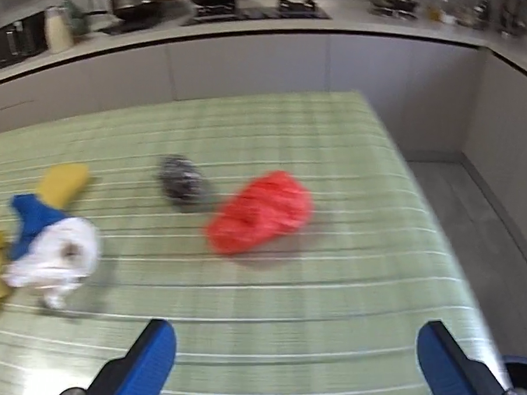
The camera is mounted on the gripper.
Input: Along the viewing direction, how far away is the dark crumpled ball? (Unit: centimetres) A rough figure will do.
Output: approx. 37 centimeters
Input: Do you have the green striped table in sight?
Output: yes
